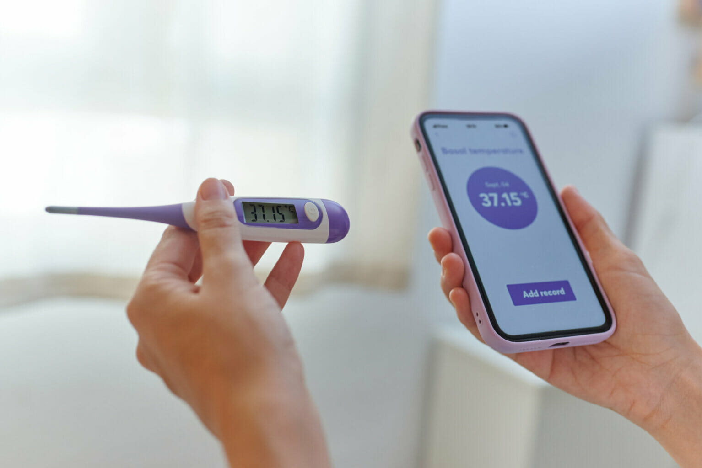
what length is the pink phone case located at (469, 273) 141 millimeters end to end.
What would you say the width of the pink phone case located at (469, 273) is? I'd estimate 63 millimeters.
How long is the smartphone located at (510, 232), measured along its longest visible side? Maybe 147 millimeters.
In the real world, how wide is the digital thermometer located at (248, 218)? 20 millimeters wide.
